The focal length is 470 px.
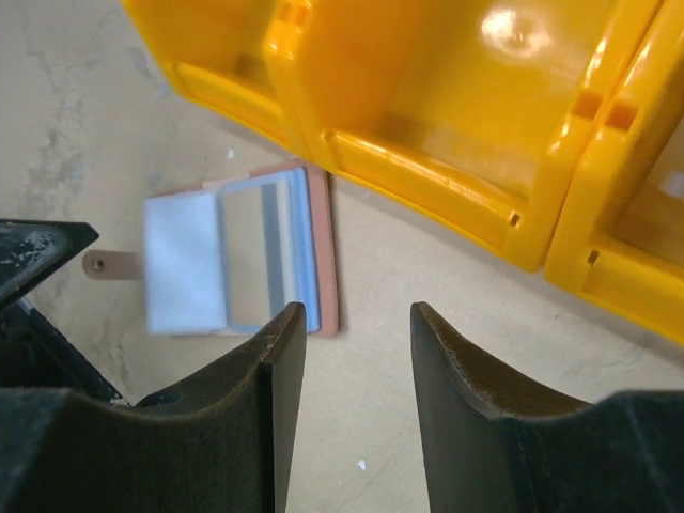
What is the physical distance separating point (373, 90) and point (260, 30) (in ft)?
0.36

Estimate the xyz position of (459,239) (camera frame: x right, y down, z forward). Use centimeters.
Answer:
(5.8, -0.8, 22.7)

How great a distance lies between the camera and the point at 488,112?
214 millimetres

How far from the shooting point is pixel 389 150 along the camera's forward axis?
19.8 cm

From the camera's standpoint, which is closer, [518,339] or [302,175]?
[518,339]

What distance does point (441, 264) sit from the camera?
9.13 inches

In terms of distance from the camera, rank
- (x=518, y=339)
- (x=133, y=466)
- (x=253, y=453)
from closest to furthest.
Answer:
(x=133, y=466), (x=253, y=453), (x=518, y=339)

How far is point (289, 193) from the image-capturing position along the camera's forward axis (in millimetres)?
271

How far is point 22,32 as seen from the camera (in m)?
0.46

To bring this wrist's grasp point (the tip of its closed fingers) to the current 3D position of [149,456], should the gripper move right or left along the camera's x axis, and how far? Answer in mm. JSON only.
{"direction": "left", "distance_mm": 25}

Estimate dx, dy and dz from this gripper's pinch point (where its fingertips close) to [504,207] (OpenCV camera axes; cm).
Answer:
(5.6, -3.6, 2.2)

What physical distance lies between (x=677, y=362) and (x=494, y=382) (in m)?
0.14

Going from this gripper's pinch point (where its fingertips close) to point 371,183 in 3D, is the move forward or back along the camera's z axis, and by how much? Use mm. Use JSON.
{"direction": "forward", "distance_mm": 66}

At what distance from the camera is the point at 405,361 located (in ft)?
0.80

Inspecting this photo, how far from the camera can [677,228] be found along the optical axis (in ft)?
0.56

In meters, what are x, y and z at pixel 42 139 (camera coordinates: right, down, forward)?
(-0.283, -0.110, 0.449)

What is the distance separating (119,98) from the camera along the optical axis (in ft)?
1.24

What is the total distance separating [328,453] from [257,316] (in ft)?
0.30

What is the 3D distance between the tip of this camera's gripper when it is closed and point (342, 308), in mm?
117

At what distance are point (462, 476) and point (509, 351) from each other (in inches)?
6.13

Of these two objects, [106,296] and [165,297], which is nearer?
[165,297]

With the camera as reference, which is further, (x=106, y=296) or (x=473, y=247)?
(x=106, y=296)

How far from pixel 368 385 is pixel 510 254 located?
12.0 centimetres

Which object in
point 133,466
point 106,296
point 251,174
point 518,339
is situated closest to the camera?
point 133,466

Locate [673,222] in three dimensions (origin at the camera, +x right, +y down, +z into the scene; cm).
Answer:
(12.8, -1.3, 17.2)

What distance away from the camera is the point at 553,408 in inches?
2.61

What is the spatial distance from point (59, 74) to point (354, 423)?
40.4cm
